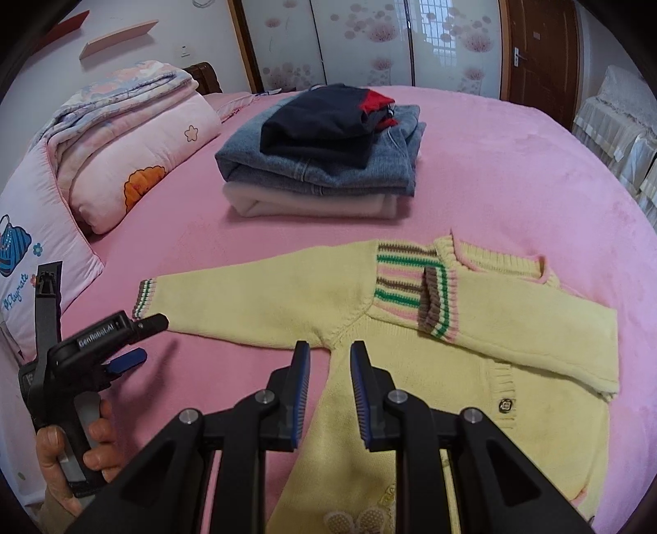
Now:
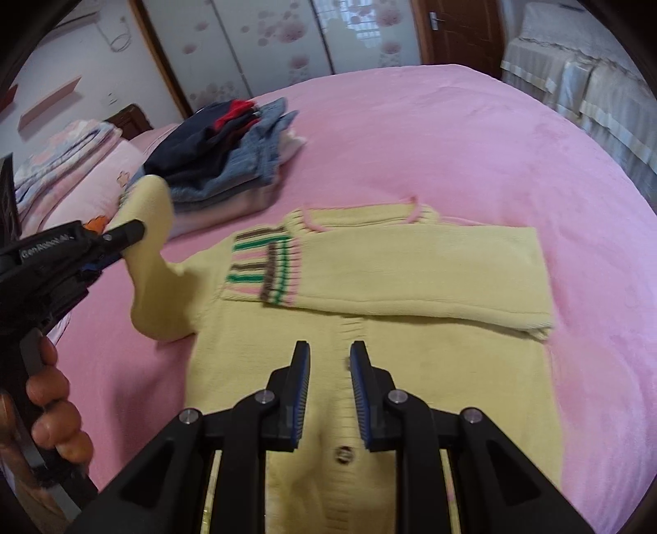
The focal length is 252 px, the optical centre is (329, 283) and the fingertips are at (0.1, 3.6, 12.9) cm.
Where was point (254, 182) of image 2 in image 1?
[400, 190]
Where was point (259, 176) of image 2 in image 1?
[408, 185]
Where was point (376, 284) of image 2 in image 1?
[523, 337]
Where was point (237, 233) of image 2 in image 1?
[381, 242]
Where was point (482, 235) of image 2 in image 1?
[586, 308]
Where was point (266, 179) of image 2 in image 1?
[410, 190]
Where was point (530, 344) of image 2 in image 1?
[601, 403]
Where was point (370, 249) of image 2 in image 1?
[515, 300]
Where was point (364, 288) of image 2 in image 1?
[513, 338]
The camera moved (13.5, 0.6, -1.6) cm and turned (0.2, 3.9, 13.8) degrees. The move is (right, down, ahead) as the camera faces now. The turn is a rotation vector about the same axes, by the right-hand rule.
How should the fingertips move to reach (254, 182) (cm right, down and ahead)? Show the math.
Match in image 1: (400, 190)
Lens distortion: too large to triangulate
Depth: about 30.9 cm
Right of the camera: about -10.1 cm
Down from the camera: about -13.5 cm
From the fingertips = (right, down, depth) - fingertips = (-10.1, -13.5, 30.9) - (0.1, 3.6, 12.9) = (-10.2, -17.1, 18.0) cm
Would closing now pinch that exact spot? no
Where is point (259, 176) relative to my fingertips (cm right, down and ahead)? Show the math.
Match in image 1: (408, 185)
Lens distortion: too large to triangulate
Depth: about 30.4 cm
Right of the camera: about -9.3 cm
Down from the camera: about -14.2 cm
From the fingertips = (right, down, depth) - fingertips = (-9.3, -14.2, 30.4) - (0.1, 3.6, 12.9) = (-9.4, -17.8, 17.5) cm
Would closing now pinch that exact spot? no
